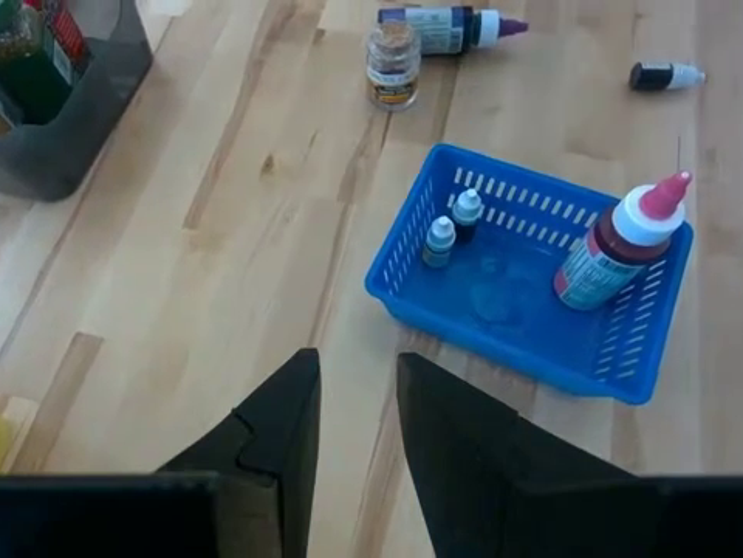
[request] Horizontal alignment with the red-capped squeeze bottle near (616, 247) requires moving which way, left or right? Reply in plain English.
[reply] The red-capped squeeze bottle near (616, 247)? right.
